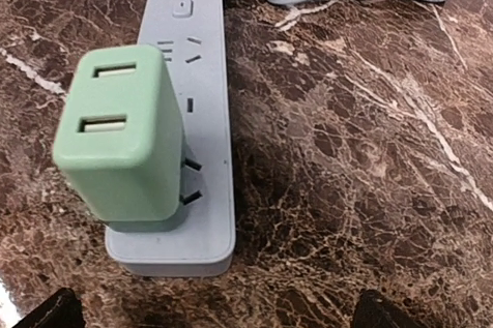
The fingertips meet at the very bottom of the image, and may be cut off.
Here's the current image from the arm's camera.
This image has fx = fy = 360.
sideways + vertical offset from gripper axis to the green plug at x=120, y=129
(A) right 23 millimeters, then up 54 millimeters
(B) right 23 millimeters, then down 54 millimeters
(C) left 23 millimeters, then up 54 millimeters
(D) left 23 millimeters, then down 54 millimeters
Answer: C
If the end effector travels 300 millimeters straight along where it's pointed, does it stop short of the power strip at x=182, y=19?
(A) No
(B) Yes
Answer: A
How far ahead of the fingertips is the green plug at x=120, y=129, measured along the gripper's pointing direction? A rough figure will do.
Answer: 10 millimeters
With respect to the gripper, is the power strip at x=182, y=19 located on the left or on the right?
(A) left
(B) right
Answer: A
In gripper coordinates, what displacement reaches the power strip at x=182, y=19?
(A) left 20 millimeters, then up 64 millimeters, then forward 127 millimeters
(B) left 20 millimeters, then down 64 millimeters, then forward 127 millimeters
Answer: A
